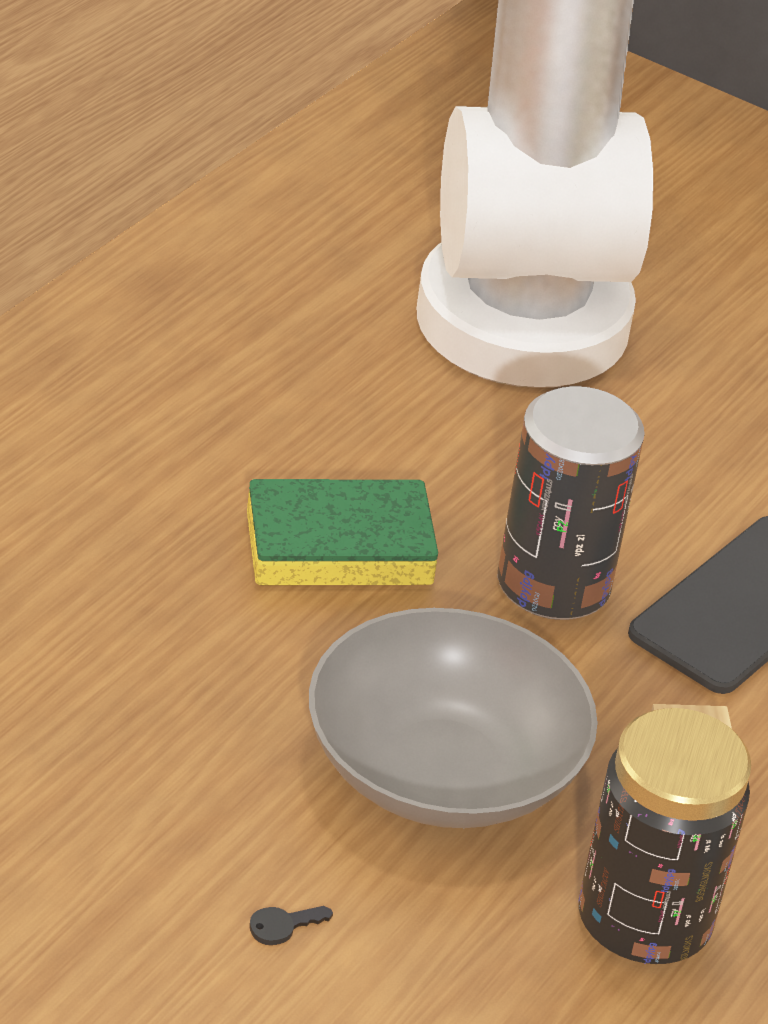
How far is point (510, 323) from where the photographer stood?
5.590 ft

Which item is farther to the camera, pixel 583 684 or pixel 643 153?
pixel 643 153

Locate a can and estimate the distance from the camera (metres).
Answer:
(569,502), 1.492 metres

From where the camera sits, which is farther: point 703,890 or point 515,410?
point 515,410

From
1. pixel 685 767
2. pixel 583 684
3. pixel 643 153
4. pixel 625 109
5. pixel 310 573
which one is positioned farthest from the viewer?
pixel 625 109

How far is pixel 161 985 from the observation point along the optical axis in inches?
52.13

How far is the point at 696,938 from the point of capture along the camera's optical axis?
1.36 metres

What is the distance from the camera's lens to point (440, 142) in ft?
6.29

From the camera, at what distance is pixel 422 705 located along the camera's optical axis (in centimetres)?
148.2

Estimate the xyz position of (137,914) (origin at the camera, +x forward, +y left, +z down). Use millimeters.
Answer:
(1356, 122, 199)

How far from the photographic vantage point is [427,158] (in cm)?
190.0

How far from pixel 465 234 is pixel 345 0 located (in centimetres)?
197.7

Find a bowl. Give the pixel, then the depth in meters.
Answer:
(451, 716), 1.479 meters

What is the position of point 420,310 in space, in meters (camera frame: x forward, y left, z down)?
(1.740, -0.023, -0.128)

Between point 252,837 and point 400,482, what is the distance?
0.27m

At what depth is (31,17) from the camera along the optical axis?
3.45 m

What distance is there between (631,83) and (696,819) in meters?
0.84

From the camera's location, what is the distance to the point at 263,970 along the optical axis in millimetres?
1338

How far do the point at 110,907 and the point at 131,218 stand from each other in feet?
6.11
